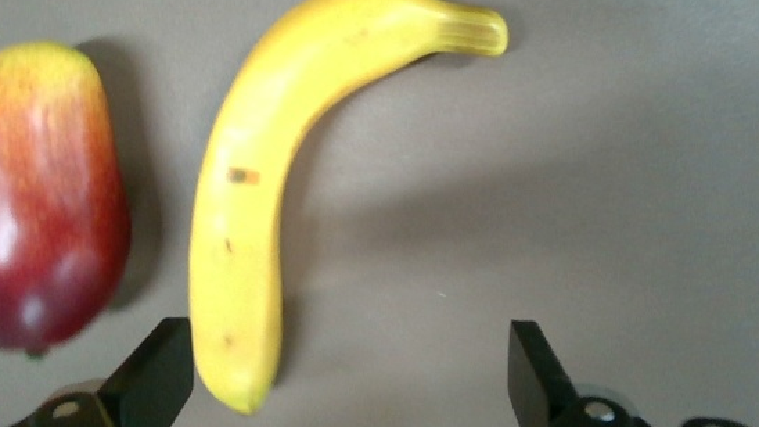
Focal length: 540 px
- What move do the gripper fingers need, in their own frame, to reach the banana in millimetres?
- left 42 millimeters, then up 36 millimeters, then forward 35 millimeters
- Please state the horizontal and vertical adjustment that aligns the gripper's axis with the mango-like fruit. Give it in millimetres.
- left 117 millimeters, then up 42 millimeters
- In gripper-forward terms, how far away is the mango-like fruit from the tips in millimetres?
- about 28 millimeters
